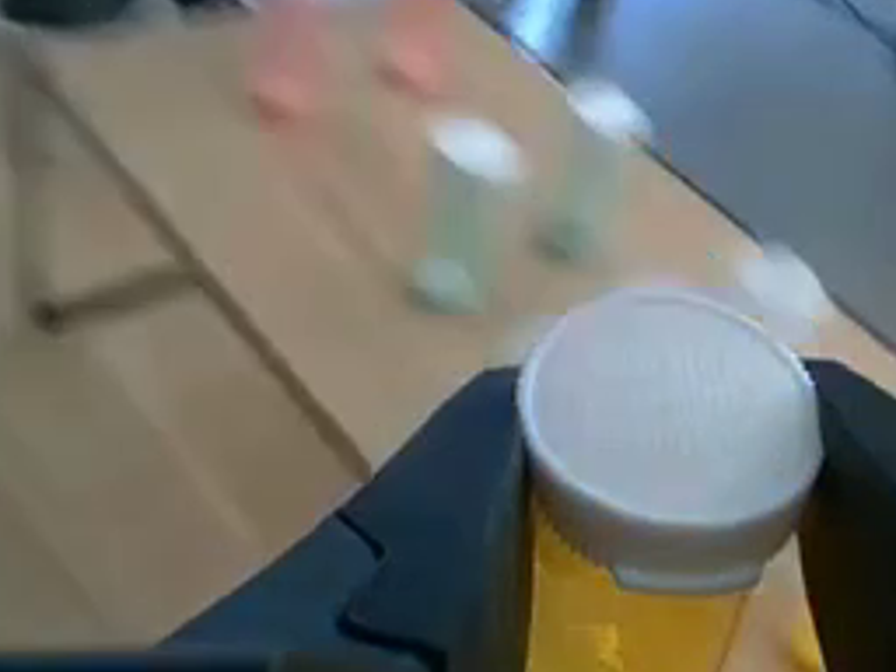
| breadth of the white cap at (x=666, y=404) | 1.0 inches. |
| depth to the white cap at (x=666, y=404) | 3.8 inches. |
